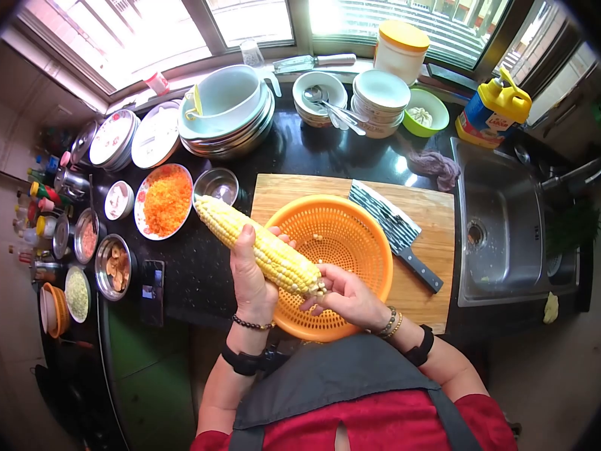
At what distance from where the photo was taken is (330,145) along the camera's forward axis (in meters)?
0.572

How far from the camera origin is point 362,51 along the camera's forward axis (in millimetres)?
429

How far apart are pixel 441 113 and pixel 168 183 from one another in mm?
672

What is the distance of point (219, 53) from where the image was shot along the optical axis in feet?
1.436

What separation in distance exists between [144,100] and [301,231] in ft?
2.005

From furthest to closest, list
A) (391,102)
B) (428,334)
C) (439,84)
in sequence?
(439,84) → (391,102) → (428,334)

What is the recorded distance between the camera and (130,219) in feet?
1.676

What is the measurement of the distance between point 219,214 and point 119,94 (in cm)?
68.2

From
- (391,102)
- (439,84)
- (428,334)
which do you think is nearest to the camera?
(428,334)

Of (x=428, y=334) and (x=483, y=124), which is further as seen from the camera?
(x=483, y=124)

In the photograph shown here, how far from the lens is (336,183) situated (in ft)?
1.514

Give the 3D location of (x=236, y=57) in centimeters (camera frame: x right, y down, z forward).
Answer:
(-15.4, -42.9, 45.2)

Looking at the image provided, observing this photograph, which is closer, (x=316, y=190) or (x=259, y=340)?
(x=259, y=340)

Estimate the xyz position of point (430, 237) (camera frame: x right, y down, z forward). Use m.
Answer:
(0.269, 0.022, 0.424)

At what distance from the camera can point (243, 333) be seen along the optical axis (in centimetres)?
26.6

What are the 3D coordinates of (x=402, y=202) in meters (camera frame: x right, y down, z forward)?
(0.211, -0.048, 0.444)

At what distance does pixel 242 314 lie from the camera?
0.271m

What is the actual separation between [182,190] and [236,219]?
285mm

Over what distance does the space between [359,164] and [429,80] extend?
300 millimetres

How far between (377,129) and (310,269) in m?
0.322

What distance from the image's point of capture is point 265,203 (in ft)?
1.543

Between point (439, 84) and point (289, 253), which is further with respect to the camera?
point (439, 84)

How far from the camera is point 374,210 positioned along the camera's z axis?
0.440m
